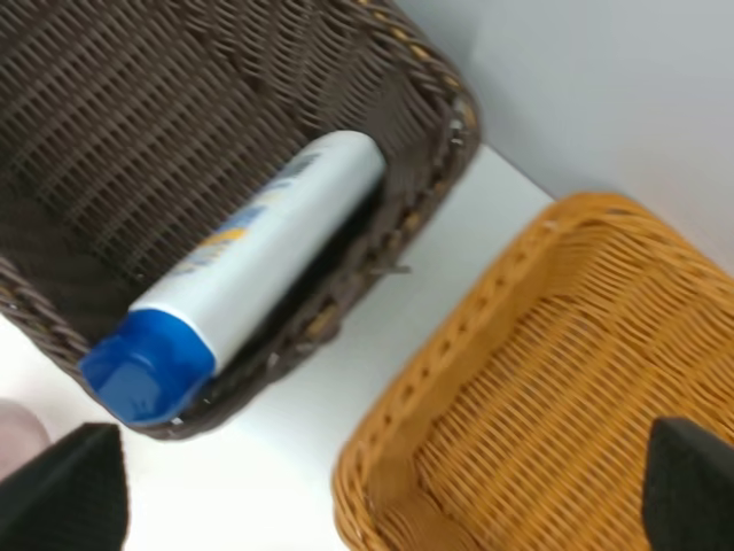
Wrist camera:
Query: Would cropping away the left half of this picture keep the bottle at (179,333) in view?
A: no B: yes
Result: A
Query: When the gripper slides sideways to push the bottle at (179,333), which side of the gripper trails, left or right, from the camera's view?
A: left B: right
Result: B
